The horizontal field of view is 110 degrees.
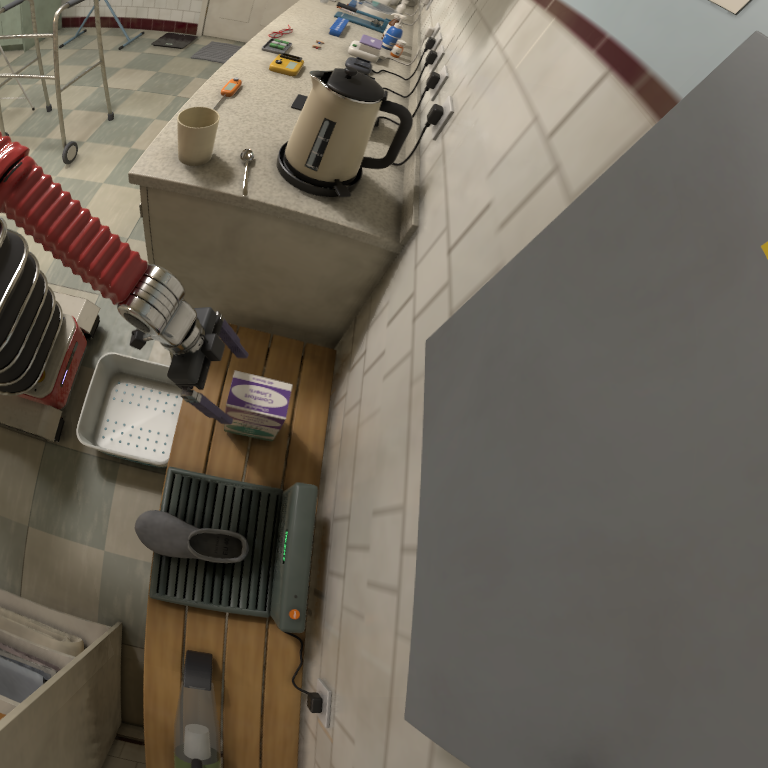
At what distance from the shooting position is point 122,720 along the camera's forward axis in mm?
777

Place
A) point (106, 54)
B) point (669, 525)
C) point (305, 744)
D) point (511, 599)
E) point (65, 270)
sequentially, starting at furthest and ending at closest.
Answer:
point (106, 54) → point (65, 270) → point (305, 744) → point (511, 599) → point (669, 525)

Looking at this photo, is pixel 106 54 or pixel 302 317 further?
pixel 106 54

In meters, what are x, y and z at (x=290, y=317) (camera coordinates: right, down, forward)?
(-0.247, -0.176, 1.025)

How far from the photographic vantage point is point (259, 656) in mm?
721

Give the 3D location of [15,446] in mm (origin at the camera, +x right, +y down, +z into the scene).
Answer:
(-1290, 219, 962)

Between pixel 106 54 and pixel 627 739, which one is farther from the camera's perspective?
pixel 106 54

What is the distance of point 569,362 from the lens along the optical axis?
0.598 feet

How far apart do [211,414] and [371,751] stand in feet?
1.954

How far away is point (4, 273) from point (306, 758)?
1.345 metres

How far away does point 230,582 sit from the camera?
2.489ft

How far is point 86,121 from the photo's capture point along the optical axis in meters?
1.495

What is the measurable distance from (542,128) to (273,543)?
89.3 centimetres

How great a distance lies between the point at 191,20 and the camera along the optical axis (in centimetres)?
200.6

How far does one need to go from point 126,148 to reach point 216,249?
61.98 inches

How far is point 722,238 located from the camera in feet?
0.348

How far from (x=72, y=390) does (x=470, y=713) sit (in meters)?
1.514

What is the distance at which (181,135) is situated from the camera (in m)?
0.558

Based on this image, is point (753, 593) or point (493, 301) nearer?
point (753, 593)

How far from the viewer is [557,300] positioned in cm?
19.9

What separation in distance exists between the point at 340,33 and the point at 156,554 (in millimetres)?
1724

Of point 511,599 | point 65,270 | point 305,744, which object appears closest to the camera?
point 511,599

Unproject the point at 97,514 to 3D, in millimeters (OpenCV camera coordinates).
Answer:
(-944, 430, 1030)
